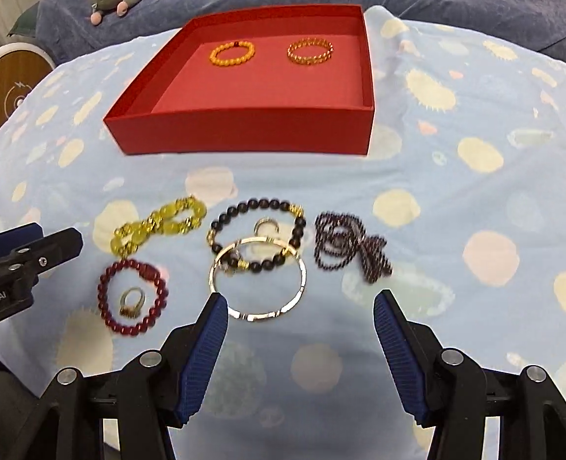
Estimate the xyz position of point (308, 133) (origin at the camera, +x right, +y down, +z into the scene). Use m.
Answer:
(0.019, -0.073, 0.222)

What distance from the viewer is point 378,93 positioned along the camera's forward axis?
27.2 centimetres

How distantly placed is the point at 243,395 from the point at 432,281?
0.14 meters

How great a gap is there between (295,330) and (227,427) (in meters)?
0.07

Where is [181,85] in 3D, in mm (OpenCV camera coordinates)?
(-126, -175, 329)

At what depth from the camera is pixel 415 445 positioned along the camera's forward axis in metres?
0.13

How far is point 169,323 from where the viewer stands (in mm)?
187

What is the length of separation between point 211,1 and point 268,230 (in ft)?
2.95

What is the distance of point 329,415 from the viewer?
0.15 meters

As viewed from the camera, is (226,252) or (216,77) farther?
(216,77)

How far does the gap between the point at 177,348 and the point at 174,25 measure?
41.01 inches

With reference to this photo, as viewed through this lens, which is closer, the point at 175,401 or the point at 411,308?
the point at 175,401

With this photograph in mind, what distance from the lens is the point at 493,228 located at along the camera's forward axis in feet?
0.62

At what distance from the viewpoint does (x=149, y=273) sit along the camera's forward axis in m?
0.21

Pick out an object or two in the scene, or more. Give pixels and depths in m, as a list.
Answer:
- spotted blue cloth [519,213]: 0.190 m

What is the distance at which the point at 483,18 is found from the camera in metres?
0.58

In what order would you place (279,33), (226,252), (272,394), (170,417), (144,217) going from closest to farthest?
1. (170,417)
2. (272,394)
3. (226,252)
4. (144,217)
5. (279,33)

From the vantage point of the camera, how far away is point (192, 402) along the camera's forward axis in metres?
0.07
